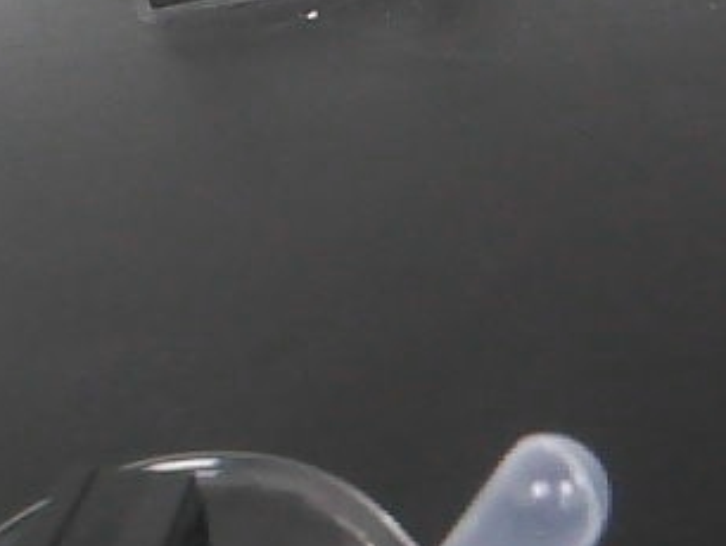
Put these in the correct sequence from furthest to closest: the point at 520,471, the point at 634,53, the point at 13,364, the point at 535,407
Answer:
the point at 634,53
the point at 13,364
the point at 535,407
the point at 520,471

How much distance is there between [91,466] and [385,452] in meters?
0.090

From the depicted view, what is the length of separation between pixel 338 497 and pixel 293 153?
0.284 m

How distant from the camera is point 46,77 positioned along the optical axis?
0.540 m

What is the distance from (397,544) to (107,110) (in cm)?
37.5

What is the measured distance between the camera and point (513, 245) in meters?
0.354

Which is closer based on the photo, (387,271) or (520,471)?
(520,471)

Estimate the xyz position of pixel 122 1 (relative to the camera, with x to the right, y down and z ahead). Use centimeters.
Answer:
(-11.6, -13.3, 58.4)

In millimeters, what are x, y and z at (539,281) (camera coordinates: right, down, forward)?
(51, 3, 337)

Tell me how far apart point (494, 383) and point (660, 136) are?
116 millimetres

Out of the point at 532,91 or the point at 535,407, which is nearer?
the point at 535,407

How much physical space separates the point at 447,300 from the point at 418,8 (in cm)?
19.5

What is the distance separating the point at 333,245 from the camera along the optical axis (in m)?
0.382

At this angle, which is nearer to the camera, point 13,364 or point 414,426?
point 414,426

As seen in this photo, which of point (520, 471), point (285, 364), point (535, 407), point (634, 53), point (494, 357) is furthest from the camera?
point (634, 53)

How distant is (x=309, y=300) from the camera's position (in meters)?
0.363

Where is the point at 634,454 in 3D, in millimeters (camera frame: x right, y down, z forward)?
(64, 43, 274)

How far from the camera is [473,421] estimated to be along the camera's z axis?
303mm

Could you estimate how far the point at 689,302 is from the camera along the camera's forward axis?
311mm

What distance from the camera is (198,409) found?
1.111 ft

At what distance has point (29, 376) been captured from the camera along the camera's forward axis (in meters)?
0.374

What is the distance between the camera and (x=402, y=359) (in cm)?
33.0

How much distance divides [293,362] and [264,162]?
11.4 cm
